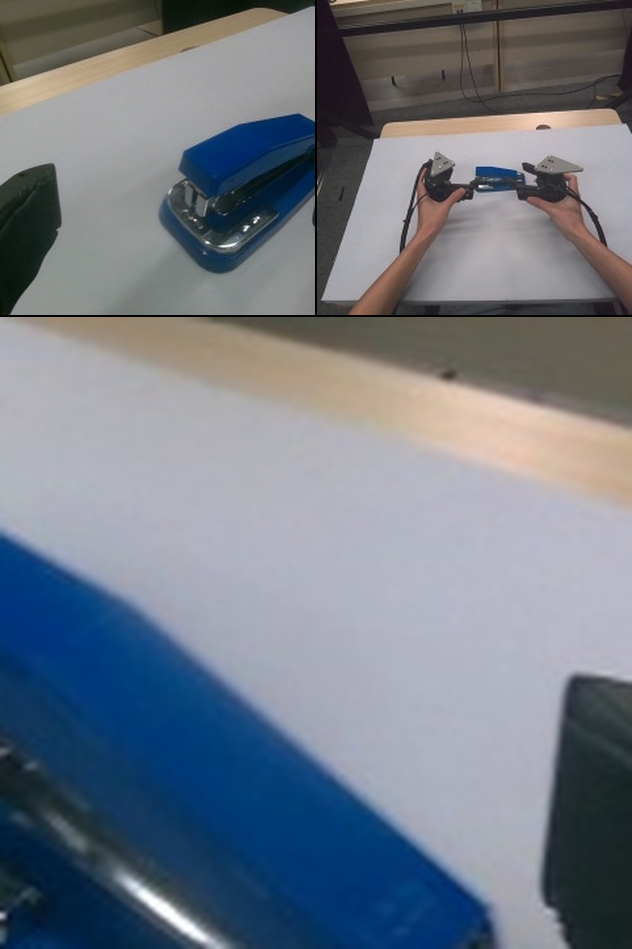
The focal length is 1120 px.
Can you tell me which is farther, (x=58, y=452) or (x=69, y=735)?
(x=58, y=452)

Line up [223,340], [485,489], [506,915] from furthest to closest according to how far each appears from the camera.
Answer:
[223,340], [485,489], [506,915]

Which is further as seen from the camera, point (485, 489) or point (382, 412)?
point (382, 412)

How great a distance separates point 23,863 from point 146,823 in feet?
0.111

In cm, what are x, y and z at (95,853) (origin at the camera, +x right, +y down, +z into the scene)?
(-3.5, 3.5, 17.3)

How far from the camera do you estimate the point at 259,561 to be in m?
0.297

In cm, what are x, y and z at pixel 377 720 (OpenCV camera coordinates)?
(1.2, 1.9, 24.3)

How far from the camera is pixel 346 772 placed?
22.9cm

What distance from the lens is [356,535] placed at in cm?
31.1

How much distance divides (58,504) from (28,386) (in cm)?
9.4

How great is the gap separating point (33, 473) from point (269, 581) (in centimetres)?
9.4

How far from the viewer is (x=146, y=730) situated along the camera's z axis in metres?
0.159

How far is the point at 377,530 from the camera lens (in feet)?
1.029

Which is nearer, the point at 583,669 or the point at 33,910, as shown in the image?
the point at 33,910

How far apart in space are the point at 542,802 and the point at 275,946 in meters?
0.089

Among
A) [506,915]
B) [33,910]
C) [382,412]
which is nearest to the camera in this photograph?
[33,910]

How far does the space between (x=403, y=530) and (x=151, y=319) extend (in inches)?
9.94

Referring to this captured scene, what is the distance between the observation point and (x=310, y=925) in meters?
0.146

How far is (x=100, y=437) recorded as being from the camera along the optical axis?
0.359m

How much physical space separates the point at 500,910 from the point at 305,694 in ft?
0.229

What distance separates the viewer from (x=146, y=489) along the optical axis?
0.329 meters

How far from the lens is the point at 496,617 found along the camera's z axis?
28.0cm

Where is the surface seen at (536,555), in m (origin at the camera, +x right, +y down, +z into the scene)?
(0.056, -0.020, 0.304)
